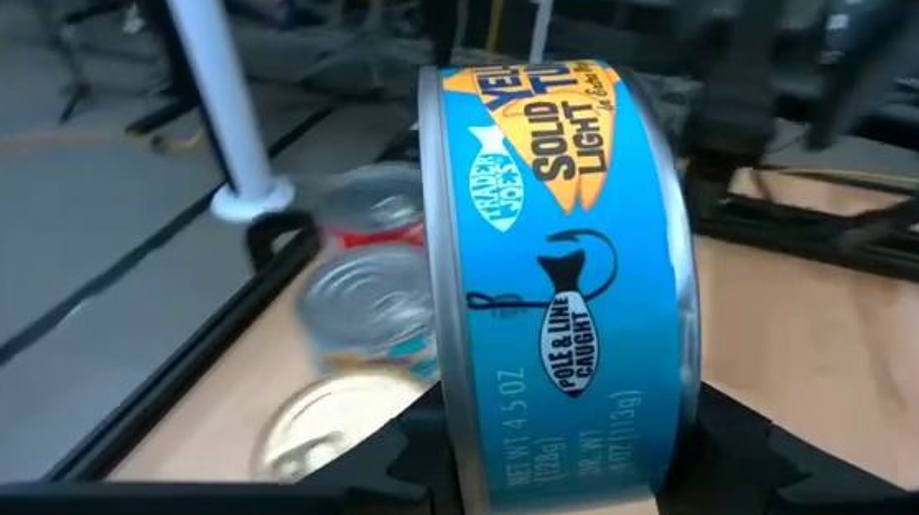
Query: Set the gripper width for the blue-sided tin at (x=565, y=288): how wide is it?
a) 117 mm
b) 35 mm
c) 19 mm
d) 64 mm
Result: b) 35 mm
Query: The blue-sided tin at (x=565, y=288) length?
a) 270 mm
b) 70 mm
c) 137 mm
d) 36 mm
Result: b) 70 mm
